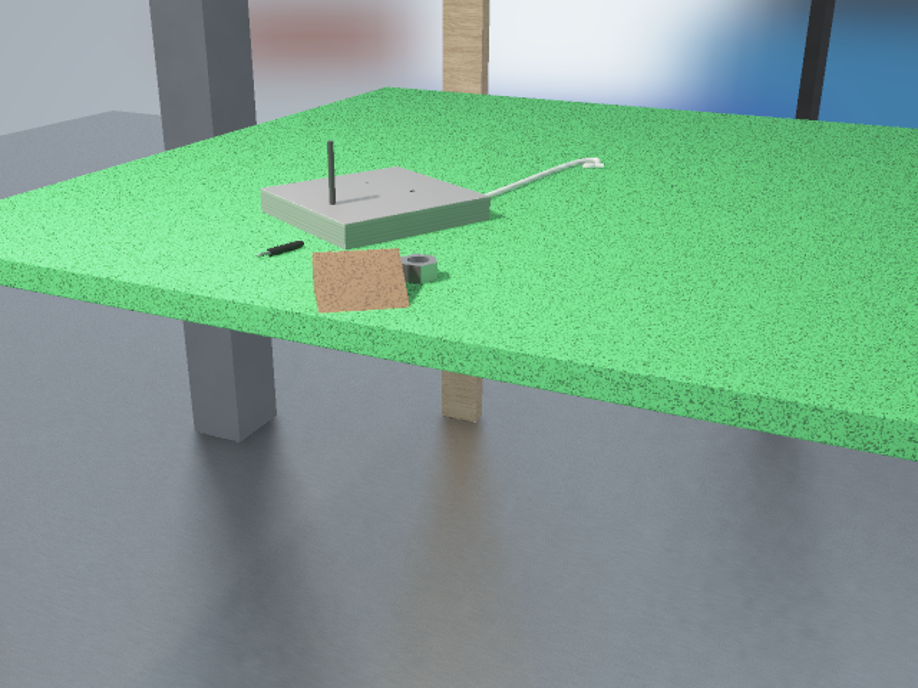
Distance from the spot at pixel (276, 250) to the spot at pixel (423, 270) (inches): 6.4
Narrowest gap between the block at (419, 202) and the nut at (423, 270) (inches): 3.6
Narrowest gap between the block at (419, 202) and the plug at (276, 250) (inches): 1.1
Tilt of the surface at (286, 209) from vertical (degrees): 1
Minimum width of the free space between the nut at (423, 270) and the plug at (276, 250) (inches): 4.9
